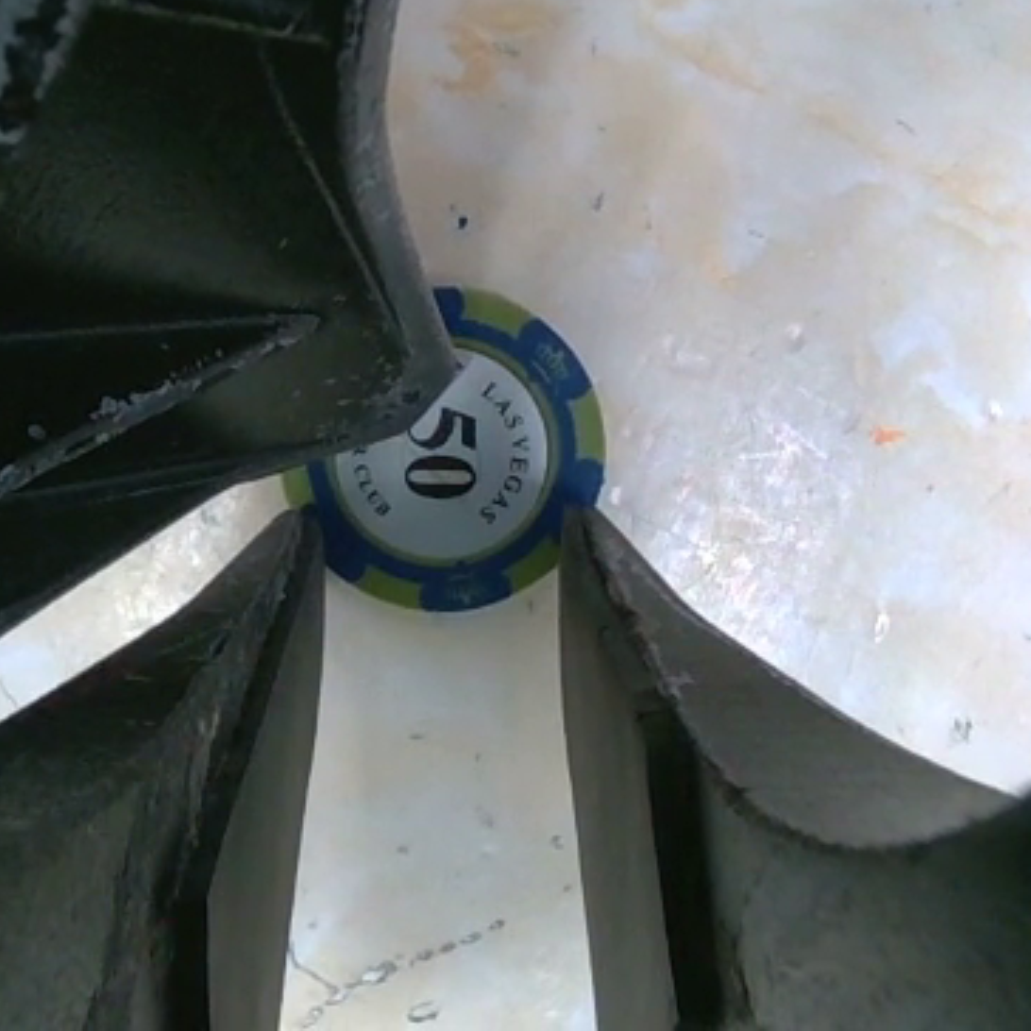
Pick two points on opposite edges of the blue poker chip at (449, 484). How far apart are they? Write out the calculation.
Physical span: about 3.9 cm
Opposite edges: (365, 589), (564, 342)
Span in the image = sqrt((564 - 365)^2 + (589 - 342)^2) = 317 px
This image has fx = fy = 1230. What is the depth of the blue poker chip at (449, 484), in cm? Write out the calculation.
Distance from the camera = focal length * physical span / span in the image = 1230 * 3.9 / 317 = 15.1 cm
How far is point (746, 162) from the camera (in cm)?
15.1
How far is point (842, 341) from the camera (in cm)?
15.3
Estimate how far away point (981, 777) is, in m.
0.156
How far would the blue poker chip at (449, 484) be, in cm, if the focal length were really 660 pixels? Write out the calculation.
Distance from the camera = focal length * physical span / span in the image = 660 * 3.9 / 317 = 8.1 cm
